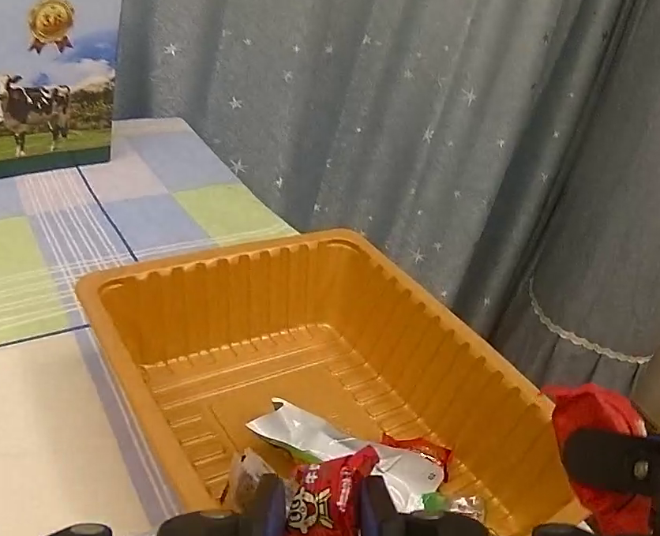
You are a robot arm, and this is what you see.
What's the range from the camera to the surface at 339,330?
Options: 36 in | 73 in | 17 in
17 in
What's the range from the camera to the surface at 142,469?
Options: 6 in | 12 in
12 in
What's the range from the camera to the surface at 321,9?
Options: 17 in | 34 in
34 in
What's the range from the camera to the surface at 429,20?
Options: 76 in | 40 in
40 in
What's the range from the camera to the surface at 321,160?
Options: 79 in | 44 in
44 in
What's the range from the camera to the surface at 176,295?
Options: 14 in | 7 in
14 in
